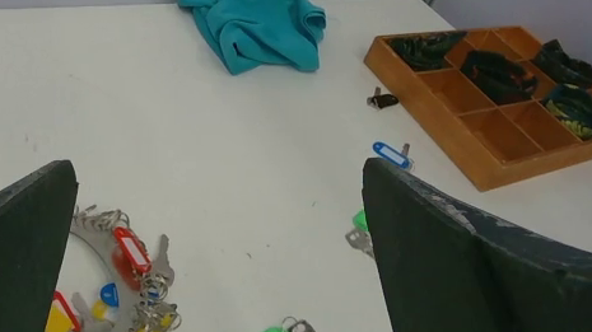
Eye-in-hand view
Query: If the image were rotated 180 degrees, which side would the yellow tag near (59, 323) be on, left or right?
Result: Right
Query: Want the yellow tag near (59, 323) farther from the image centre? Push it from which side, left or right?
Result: Right
